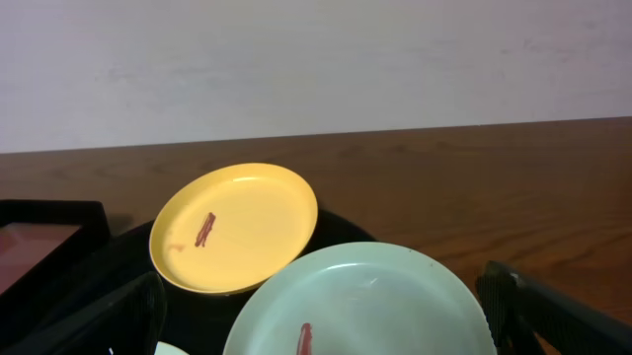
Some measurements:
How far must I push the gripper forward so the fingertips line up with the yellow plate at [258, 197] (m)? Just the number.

0.272

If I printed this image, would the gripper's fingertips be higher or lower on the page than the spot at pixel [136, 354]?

higher

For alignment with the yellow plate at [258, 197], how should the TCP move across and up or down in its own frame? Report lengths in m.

left by 0.069; down by 0.115

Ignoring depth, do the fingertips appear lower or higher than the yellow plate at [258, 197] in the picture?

lower

